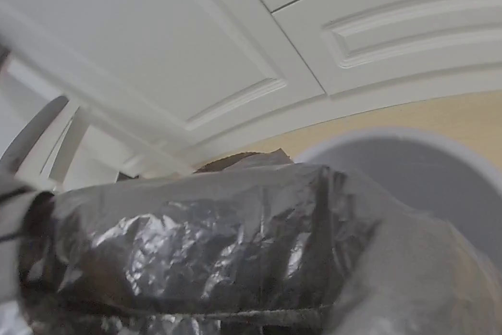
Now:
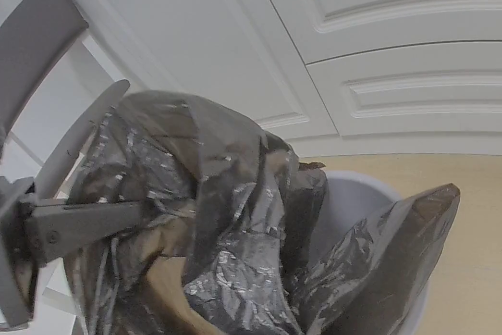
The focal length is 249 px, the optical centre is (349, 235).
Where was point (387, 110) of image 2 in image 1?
[384, 52]
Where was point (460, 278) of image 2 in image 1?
out of view
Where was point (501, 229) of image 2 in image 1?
out of view
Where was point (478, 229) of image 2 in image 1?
out of view
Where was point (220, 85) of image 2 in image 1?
[171, 68]
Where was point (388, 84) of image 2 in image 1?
[382, 18]
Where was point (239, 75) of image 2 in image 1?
[191, 49]
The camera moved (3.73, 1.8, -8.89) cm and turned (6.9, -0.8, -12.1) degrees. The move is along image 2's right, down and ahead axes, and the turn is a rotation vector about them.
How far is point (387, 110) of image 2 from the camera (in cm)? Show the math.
Same point in image 1: (384, 52)
Lens distortion: too large to triangulate
Depth by eye ≈ 45.1 cm
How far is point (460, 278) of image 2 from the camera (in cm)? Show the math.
Same point in image 1: out of view, so can't triangulate
Depth by eye ≈ 40.6 cm
